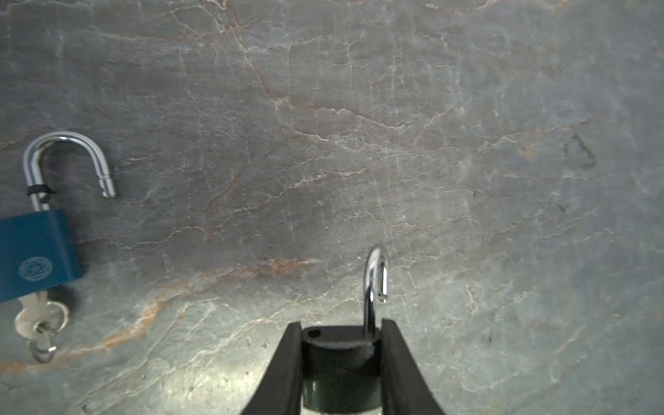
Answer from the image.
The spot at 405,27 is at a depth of 19.0 centimetres.
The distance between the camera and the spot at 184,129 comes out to 14.0 centimetres.
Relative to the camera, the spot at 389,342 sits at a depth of 7.9 centimetres.
